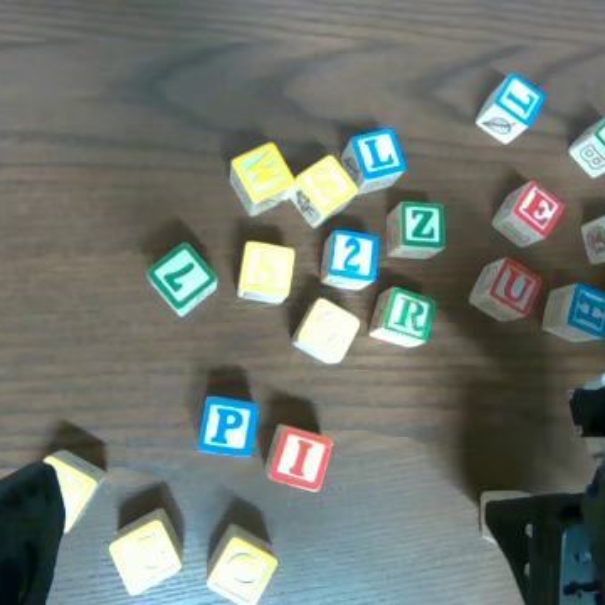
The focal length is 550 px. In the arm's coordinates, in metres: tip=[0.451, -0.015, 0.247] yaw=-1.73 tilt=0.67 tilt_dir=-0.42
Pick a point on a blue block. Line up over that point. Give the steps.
Blue block: at (231, 414)
Where the gripper would land: (234, 435)
Gap right in the picture ≈ -0.003 m
Gap up in the picture ≈ 0.011 m
Picture right, in the arm's axes = (cos(yaw), sin(yaw)) = (cos(-1.73), sin(-1.73)) = (-0.159, -0.987)
Picture up, in the arm's axes = (-sin(yaw), cos(yaw)) = (0.987, -0.159)
Move = gap right · picture right + gap up · picture up = -0.003 · (-0.159, -0.987) + 0.011 · (0.987, -0.159) = (0.011, 0.001) m
Target = tip + move = (0.451, -0.015) + (0.011, 0.001) = (0.462, -0.014) m
Length of the move = √(0.011² + 0.001²) = 0.011 m
Lined up before the move (within 0.02 m)? 0.011 < 0.02, so yes
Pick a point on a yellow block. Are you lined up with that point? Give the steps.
Yellow block: at (264, 286)
Where the gripper would land: (234, 435)
Gap right in the picture ≈ 0.014 m
Gap up in the picture ≈ 0.086 m
Picture right, in the arm's axes = (cos(yaw), sin(yaw)) = (cos(-1.73), sin(-1.73)) = (-0.159, -0.987)
Picture up, in the arm's axes = (-sin(yaw), cos(yaw)) = (0.987, -0.159)
Move = gap right · picture right + gap up · picture up = 0.014 · (-0.159, -0.987) + 0.086 · (0.987, -0.159) = (0.083, -0.027) m
Target = tip + move = (0.451, -0.015) + (0.083, -0.027) = (0.534, -0.042) m
Length of the move = √(0.083² + (-0.027)²) = 0.087 m
Lined up (within 0.02 m)? 0.087 ≥ 0.02, so no
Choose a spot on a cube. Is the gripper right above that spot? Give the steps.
Cube: at (510, 110)
Where the gripper would land: (234, 435)
Gap right in the picture ≈ 0.180 m
Gap up in the picture ≈ 0.220 m
Picture right, in the arm's axes = (cos(yaw), sin(yaw)) = (cos(-1.73), sin(-1.73)) = (-0.159, -0.987)
Picture up, in the arm's axes = (-sin(yaw), cos(yaw)) = (0.987, -0.159)
Move = gap right · picture right + gap up · picture up = 0.180 · (-0.159, -0.987) + 0.220 · (0.987, -0.159) = (0.189, -0.213) m
Target = tip + move = (0.451, -0.015) + (0.189, -0.213) = (0.640, -0.228) m
Length of the move = √(0.189² + (-0.213)²) = 0.285 m
Lined up (within 0.02 m)? 0.285 ≥ 0.02, so no
